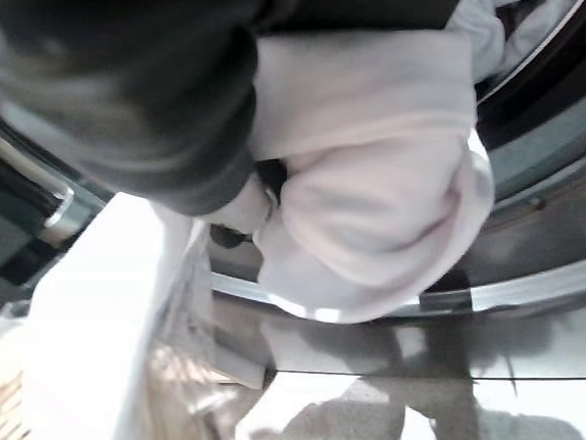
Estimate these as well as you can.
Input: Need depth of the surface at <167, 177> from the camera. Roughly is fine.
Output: ~7 cm.
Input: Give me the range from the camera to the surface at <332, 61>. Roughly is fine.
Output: ~7 cm.
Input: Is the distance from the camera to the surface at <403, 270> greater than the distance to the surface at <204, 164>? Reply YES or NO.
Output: YES.
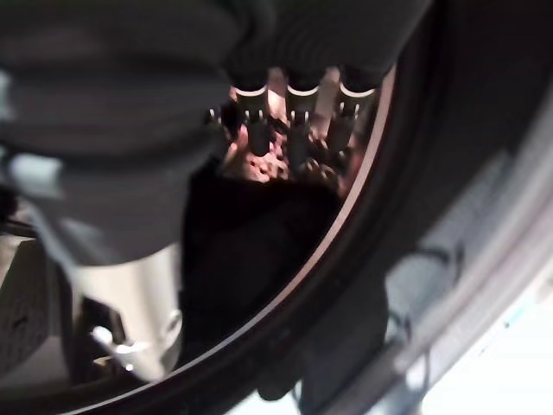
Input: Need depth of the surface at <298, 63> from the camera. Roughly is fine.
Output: ~7 cm.
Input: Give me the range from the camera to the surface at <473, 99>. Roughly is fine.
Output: ~14 cm.
